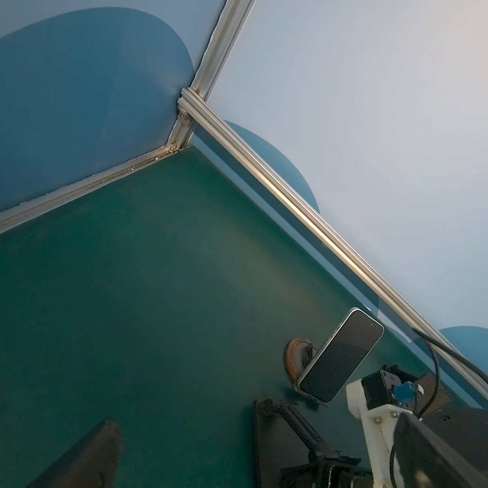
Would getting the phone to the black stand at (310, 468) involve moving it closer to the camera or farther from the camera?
Closer

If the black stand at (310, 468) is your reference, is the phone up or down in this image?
Up

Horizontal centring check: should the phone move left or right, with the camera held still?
Left

